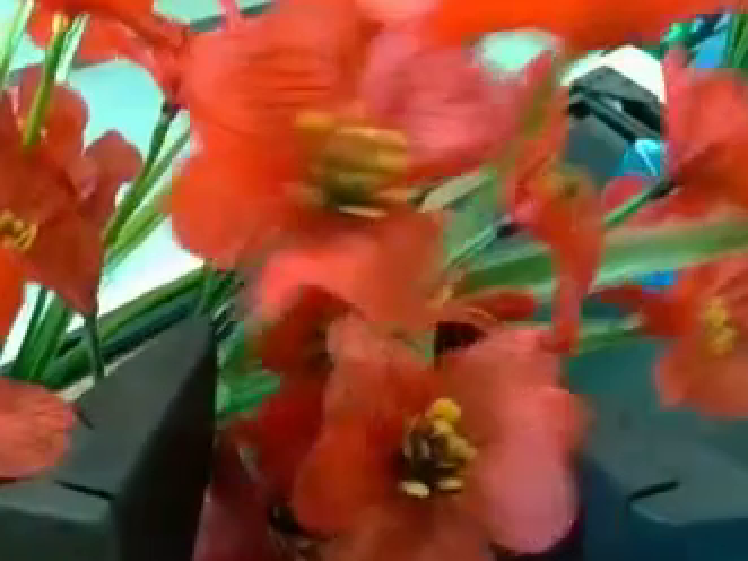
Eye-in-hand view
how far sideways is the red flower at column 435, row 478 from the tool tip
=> right: 0.9 centimetres
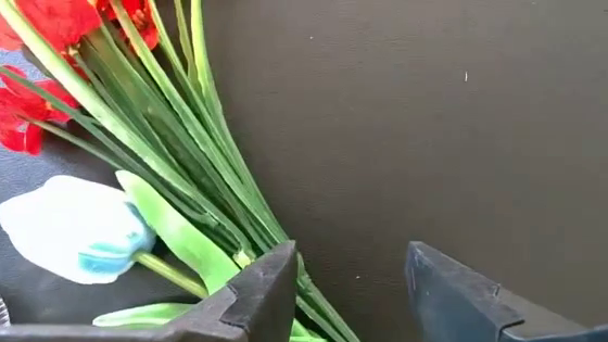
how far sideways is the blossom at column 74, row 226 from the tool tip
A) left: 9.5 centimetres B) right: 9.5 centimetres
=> A
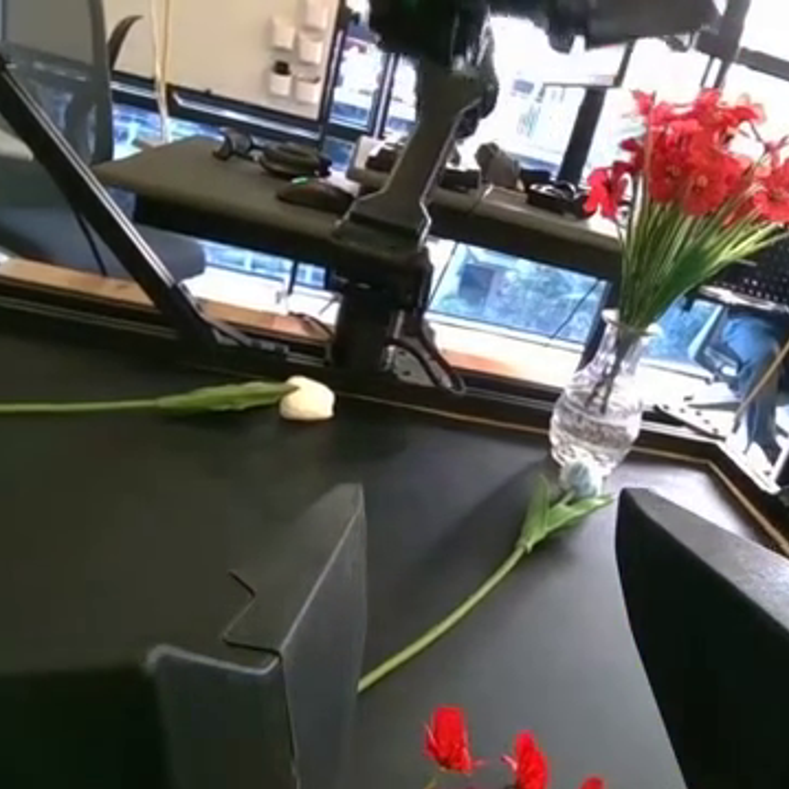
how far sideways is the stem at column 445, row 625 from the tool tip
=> left: 1.6 centimetres
